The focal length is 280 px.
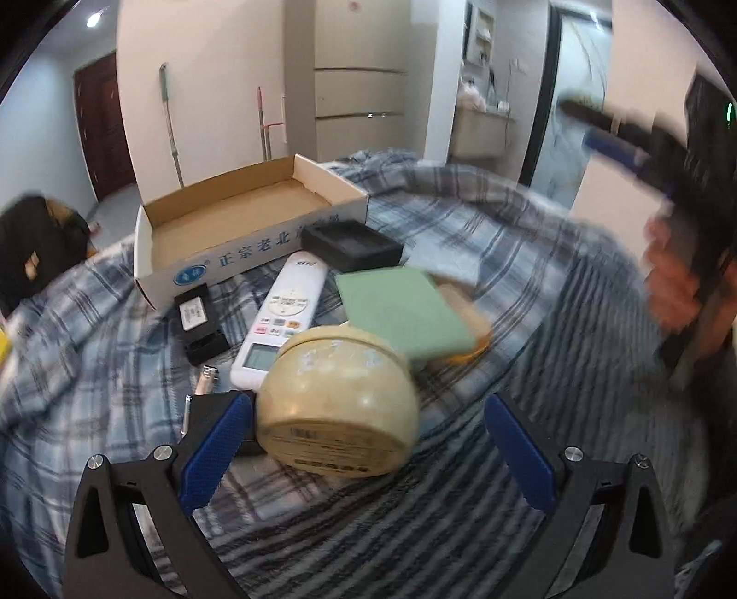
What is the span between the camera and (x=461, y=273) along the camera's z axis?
227 millimetres

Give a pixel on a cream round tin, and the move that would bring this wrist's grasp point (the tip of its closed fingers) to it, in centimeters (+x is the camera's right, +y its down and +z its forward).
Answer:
(336, 406), offset (-1.1, -0.2, -3.7)

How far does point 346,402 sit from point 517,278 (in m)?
0.240

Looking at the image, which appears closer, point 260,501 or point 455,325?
point 260,501

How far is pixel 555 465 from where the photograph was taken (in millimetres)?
57

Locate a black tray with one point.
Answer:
[353,244]

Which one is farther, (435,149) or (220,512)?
(435,149)

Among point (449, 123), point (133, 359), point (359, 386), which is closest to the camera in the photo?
point (359, 386)

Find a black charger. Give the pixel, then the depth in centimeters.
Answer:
[198,323], 18.1 centimeters

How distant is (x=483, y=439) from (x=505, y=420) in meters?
0.046

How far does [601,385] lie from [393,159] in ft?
1.407

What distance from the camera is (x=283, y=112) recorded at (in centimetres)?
129.9

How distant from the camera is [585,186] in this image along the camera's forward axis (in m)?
0.840

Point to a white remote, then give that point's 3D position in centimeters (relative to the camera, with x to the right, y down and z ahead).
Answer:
(281, 318), at (-6.0, 0.5, 18.9)

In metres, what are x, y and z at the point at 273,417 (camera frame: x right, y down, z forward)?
(-0.035, 0.040, 0.096)

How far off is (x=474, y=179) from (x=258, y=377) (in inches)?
14.35

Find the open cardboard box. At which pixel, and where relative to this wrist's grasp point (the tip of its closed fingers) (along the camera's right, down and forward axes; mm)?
[240, 221], offset (-153, -141, 171)

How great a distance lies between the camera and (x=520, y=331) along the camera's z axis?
21.1 cm

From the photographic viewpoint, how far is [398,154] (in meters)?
0.424

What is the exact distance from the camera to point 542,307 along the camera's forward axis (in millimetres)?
233

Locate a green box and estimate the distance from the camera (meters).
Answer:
(405, 314), 0.179 meters

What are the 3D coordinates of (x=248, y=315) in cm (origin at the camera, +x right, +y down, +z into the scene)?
(-9.3, 0.3, 20.6)

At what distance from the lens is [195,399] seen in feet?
0.424
